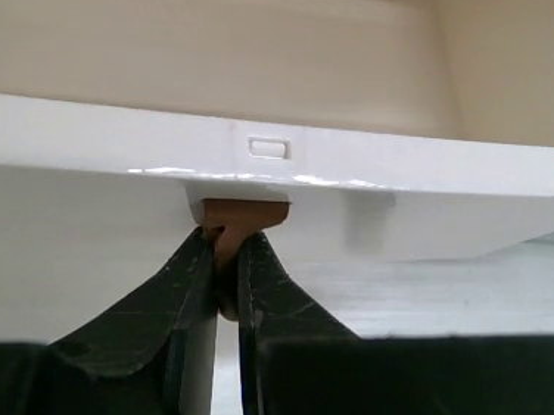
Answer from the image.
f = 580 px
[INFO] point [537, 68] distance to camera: 19.9 cm
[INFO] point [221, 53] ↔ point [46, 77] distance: 6.1 cm
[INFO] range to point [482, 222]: 16.8 cm
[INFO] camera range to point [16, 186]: 11.3 cm
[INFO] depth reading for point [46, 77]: 18.2 cm
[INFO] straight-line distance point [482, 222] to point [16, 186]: 12.4 cm
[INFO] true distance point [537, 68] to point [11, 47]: 17.6 cm
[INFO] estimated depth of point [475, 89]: 22.7 cm
